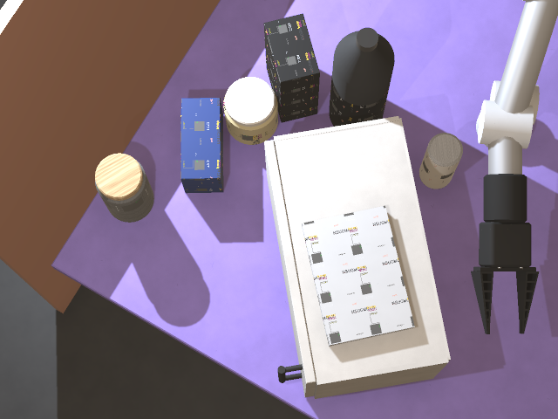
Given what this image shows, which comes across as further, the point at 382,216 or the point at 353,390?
the point at 353,390

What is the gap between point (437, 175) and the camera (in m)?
1.862

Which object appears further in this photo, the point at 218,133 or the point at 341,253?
the point at 218,133

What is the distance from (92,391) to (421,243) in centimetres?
124.9

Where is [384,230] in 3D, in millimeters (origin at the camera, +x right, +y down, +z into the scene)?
(149, 29, 1709)

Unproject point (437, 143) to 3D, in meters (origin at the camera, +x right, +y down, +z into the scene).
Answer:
(0.237, -0.098, 1.815)

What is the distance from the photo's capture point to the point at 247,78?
6.170 feet

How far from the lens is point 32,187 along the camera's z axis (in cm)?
215.6

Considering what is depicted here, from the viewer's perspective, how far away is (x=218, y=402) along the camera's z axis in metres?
2.728

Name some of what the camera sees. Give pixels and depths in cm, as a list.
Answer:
- bottle [360,78]: 172.2 cm
- can [440,161]: 180.9 cm

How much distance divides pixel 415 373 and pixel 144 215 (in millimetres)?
498

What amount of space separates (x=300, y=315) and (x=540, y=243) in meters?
0.452

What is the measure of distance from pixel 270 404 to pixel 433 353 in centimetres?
110.1

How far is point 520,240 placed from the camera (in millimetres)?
1661

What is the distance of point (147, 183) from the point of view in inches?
72.69

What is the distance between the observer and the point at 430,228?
192.1 centimetres

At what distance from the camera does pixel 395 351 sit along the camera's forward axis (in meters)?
1.678

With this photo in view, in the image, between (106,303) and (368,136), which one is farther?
(106,303)
